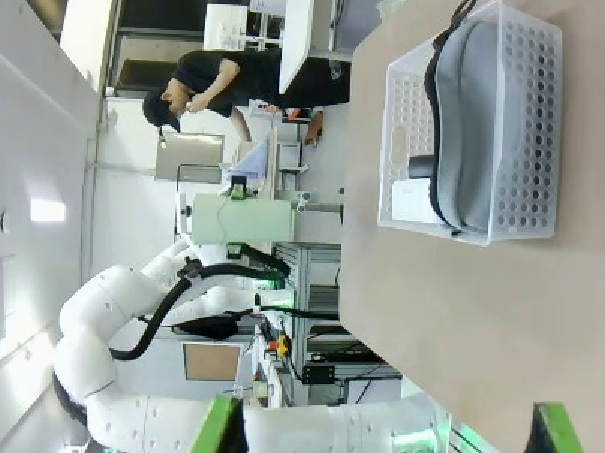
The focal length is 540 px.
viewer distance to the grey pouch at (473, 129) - 45 centimetres
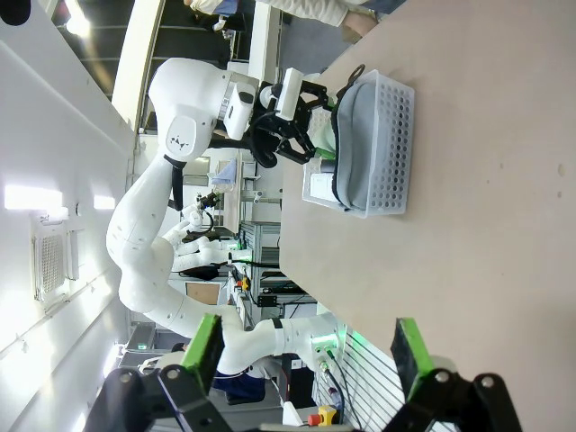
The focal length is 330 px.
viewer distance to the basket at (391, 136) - 43 centimetres
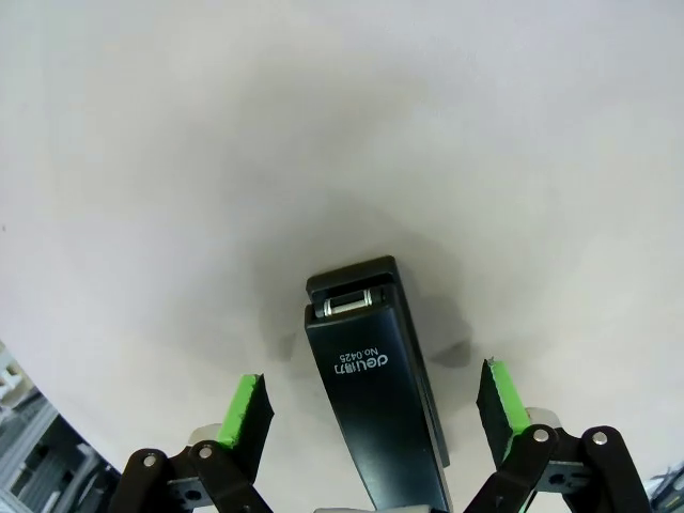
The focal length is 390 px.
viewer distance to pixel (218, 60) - 11 centimetres
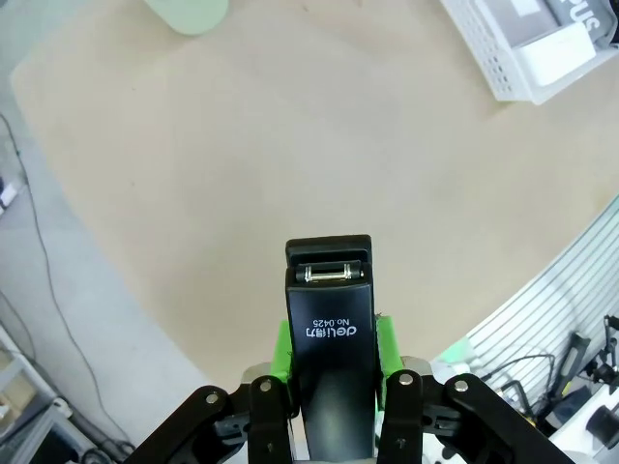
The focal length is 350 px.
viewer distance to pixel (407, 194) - 36 centimetres
